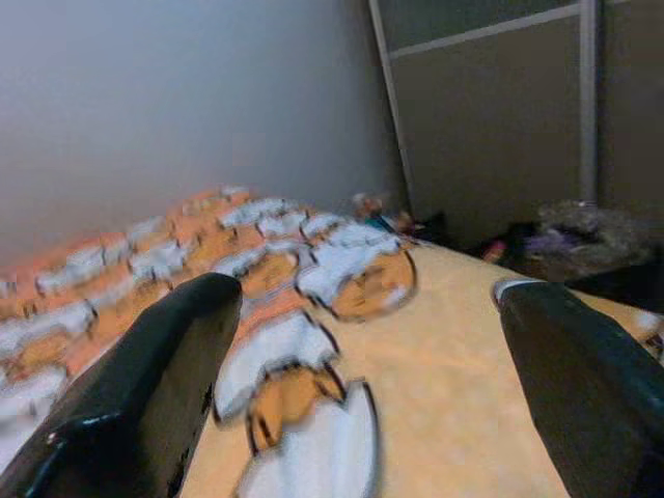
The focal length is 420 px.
Prompt: Tell me the distance between the camera and the spot at pixel (227, 270). I need it in metres. Format: JSON
Response: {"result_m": 0.665}

Prompt: Work out how far the spot at pixel (461, 459) is from the camera's viewpoint. I need it in metres. Format: JSON
Response: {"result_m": 0.290}

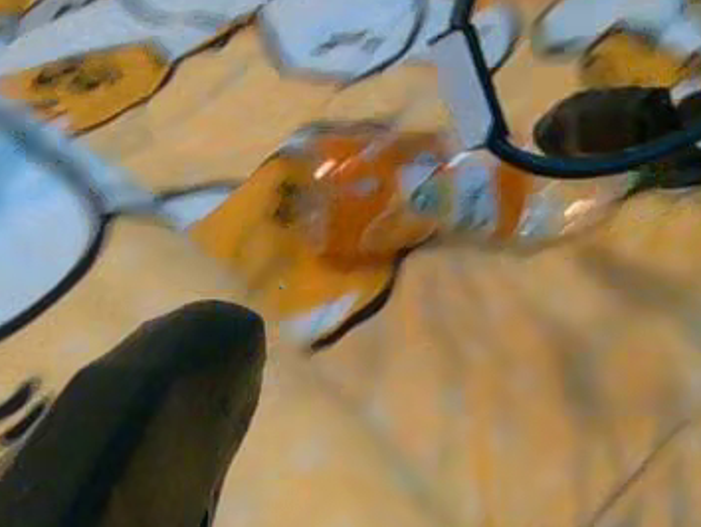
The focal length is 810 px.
Prompt: Tell me the distance between the camera and the spot at pixel (228, 460). I need it in metres. Format: JSON
Response: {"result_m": 0.099}

Prompt: Work out how far the spot at pixel (460, 343) is from the camera's viewpoint. I need it in metres. Format: JSON
Response: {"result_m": 0.327}

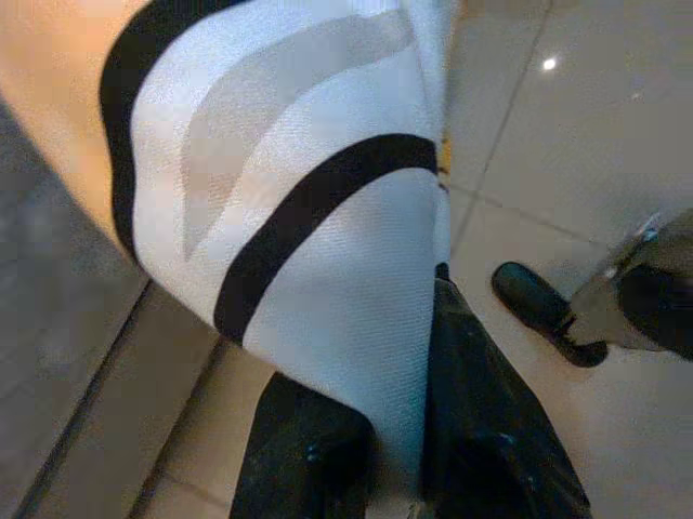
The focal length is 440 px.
Prompt: Tell me the distance between the camera and the spot at pixel (476, 329). I need it in metres. Format: JSON
Response: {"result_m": 0.069}

Prompt: Work out how far the spot at pixel (308, 270) is from the camera's viewpoint. I need it in metres. Format: JSON
Response: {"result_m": 0.060}

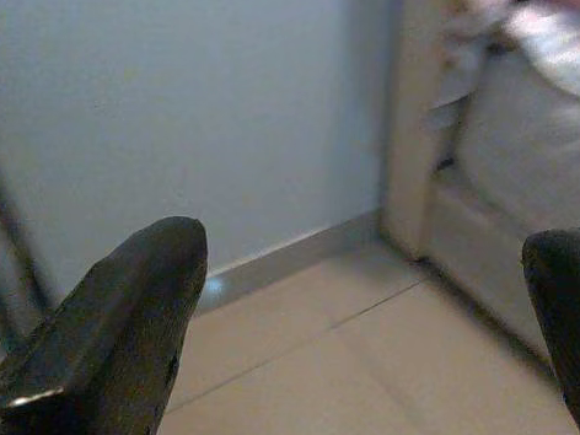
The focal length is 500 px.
Prompt: Tell me the distance between the camera and the spot at pixel (462, 150). I need it in metres. Format: JSON
Response: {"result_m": 0.902}

Prompt: Work out how far the spot at pixel (331, 358) is from the camera's viewpoint. I need it in metres. Format: JSON
Response: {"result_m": 0.970}

